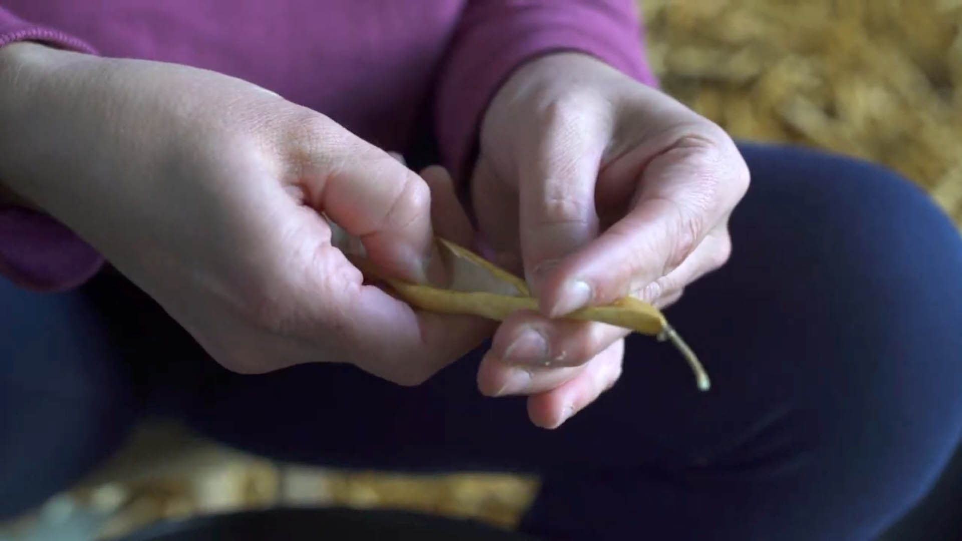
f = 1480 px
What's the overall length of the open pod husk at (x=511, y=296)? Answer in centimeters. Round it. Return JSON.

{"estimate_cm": 12}

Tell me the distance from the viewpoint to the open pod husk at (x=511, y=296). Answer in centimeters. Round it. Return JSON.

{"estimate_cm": 42}

